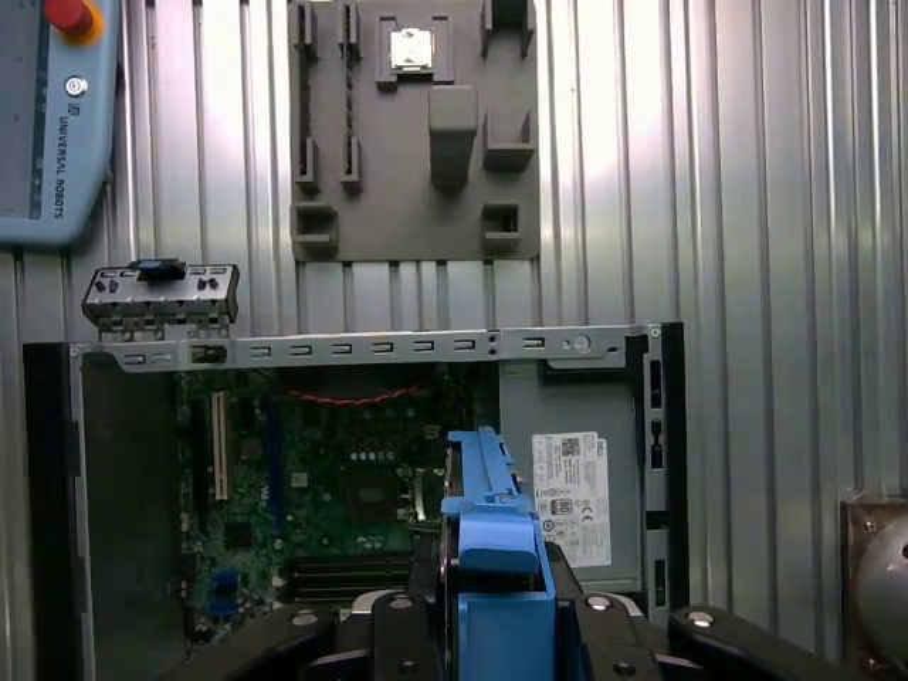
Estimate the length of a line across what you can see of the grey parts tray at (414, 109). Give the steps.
Actual size ≈ 19.2 cm
Opposite edges: (293, 131), (536, 129)
Size in the image = √((536 − 293)² + (131 − 129)²) = 243 px
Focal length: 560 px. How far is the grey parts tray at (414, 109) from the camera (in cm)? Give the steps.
Depth = focal length × actual size ÷ size in the image = 560 × 19.2 ÷ 243 = 44.2 cm
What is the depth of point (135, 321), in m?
0.35
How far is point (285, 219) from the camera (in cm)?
47.6
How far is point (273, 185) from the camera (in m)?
0.47
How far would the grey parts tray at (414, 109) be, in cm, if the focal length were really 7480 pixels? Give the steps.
Depth = focal length × actual size ÷ size in the image = 7480 × 19.2 ÷ 243 = 591.0 cm
